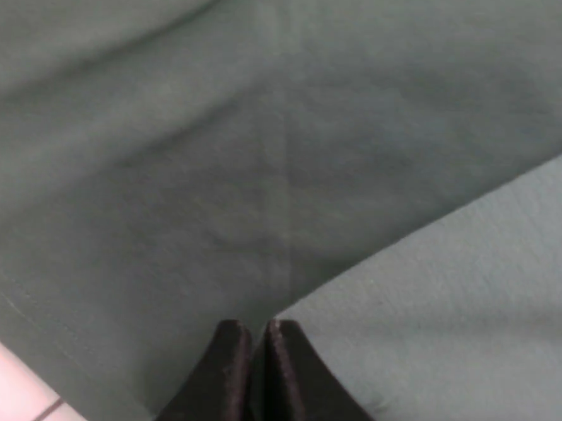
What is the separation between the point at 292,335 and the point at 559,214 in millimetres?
79

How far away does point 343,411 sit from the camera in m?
0.08

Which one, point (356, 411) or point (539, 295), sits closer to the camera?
point (356, 411)

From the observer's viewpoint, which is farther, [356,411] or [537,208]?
[537,208]

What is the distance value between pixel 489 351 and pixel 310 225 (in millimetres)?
56

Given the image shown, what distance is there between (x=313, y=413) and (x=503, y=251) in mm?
83

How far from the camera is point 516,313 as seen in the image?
0.15 m

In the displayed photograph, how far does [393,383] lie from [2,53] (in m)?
0.14

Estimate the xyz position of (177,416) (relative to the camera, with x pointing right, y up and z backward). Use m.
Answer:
(-0.014, -0.029, -0.078)

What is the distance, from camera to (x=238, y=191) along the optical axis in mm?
154

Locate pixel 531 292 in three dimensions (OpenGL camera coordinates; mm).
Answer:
(62, -20, -145)

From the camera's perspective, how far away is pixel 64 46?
0.15 metres

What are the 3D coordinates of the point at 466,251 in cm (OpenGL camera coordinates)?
(4.6, -1.0, -14.4)

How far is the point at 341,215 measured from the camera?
0.16m

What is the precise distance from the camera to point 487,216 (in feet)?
0.47

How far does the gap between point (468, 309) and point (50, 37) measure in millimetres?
131

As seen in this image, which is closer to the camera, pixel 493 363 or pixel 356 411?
pixel 356 411

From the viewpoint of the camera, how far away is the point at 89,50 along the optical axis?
149 mm

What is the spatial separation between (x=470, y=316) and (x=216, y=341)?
7.3cm

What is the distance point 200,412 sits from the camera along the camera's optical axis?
79 mm

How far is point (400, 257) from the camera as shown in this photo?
14.5 cm
